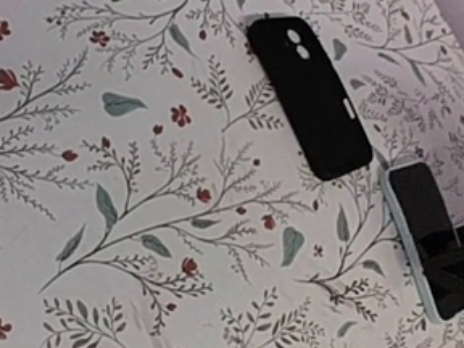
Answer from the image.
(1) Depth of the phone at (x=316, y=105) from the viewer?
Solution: 46.4 centimeters
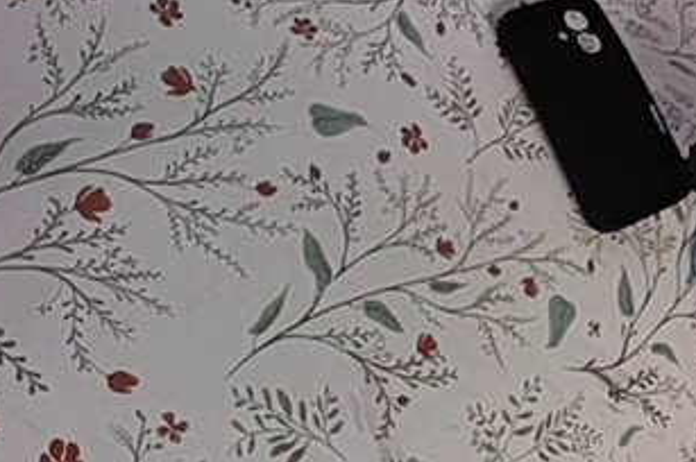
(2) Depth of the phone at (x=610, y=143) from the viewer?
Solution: 46.7 centimeters
